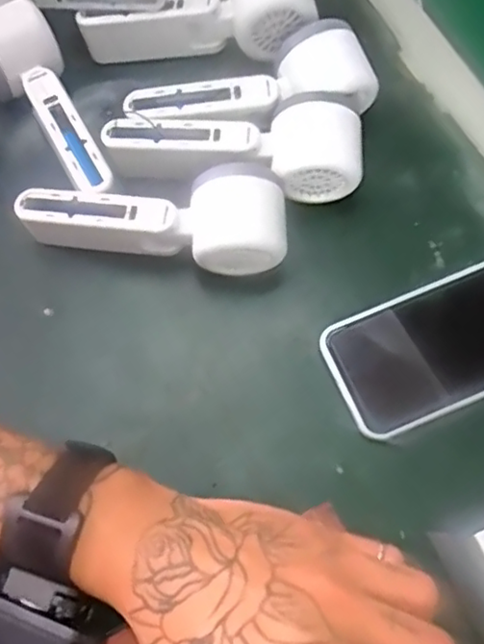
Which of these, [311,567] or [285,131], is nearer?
[311,567]

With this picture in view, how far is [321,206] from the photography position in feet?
1.373

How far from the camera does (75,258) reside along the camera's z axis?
40.6 cm

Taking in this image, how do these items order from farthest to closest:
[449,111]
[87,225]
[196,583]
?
[449,111] → [87,225] → [196,583]

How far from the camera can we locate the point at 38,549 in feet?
0.925

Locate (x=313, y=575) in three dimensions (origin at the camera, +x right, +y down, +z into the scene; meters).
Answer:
(0.030, 0.106, 0.273)

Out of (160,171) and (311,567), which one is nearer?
(311,567)

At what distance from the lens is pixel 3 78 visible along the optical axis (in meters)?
0.411

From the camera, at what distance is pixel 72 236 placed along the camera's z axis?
1.266 feet

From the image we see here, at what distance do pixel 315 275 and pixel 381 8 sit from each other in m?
0.231

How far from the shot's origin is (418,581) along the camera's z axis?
288mm

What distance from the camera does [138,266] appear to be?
0.408 m

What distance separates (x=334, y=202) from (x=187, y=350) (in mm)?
140

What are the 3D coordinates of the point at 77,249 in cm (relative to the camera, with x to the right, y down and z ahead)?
(-10.8, -4.8, 40.1)

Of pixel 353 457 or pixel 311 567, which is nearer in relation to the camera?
pixel 311 567

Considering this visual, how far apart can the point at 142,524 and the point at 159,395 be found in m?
0.107

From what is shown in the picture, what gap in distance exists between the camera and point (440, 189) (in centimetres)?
42.8

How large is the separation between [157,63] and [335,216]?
177 millimetres

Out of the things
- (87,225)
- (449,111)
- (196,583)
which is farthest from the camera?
(449,111)

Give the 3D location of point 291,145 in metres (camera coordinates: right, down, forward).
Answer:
(0.031, -0.112, 0.387)

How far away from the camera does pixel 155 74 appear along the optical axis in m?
0.449

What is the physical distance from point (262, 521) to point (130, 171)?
0.766ft

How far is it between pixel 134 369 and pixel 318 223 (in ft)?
0.508
